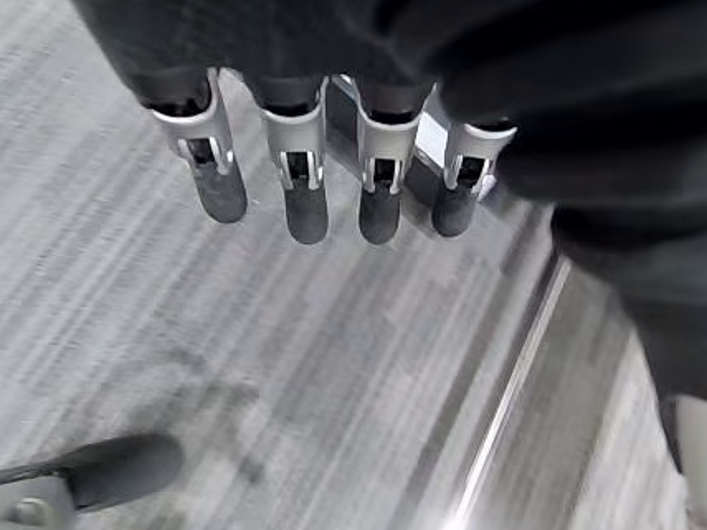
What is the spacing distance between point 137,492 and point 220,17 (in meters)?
0.542

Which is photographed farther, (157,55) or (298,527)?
(298,527)

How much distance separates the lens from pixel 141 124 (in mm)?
589

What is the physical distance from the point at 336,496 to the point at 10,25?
0.608 metres

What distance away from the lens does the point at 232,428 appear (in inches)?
21.81

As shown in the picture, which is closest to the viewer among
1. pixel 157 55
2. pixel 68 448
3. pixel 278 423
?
pixel 157 55

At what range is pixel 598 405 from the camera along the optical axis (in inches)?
29.03

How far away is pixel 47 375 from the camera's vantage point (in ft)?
1.669

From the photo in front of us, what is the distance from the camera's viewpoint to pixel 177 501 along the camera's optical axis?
0.524m

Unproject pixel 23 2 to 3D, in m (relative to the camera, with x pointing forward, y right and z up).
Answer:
(0.581, -0.342, 0.271)

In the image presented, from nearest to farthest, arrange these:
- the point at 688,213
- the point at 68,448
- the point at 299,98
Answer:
the point at 688,213 → the point at 299,98 → the point at 68,448

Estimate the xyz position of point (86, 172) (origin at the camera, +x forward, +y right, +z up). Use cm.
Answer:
(56.0, -27.5, 9.4)

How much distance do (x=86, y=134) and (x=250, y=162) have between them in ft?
0.547

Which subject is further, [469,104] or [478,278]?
[478,278]

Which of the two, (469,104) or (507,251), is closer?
(469,104)

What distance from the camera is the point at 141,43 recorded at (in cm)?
8.3

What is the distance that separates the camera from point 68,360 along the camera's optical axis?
1.696ft

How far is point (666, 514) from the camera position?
2.463ft

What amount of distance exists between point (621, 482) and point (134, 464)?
0.663 m

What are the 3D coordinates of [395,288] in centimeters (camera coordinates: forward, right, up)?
(64.8, 5.4, -3.0)

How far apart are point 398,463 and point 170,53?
59.5 cm

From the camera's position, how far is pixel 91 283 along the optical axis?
53.8 centimetres

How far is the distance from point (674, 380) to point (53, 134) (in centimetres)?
61.4
